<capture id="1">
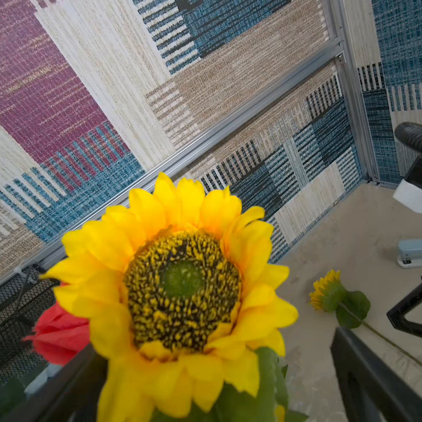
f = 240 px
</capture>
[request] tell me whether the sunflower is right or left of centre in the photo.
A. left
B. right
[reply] B
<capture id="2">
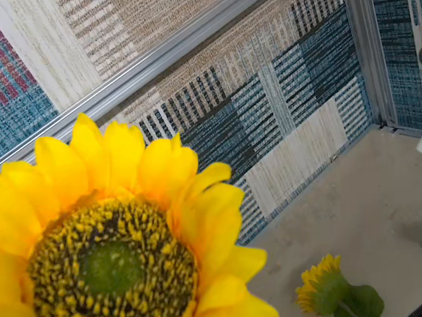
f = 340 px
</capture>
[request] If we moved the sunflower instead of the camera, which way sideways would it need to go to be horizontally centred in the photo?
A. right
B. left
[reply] B
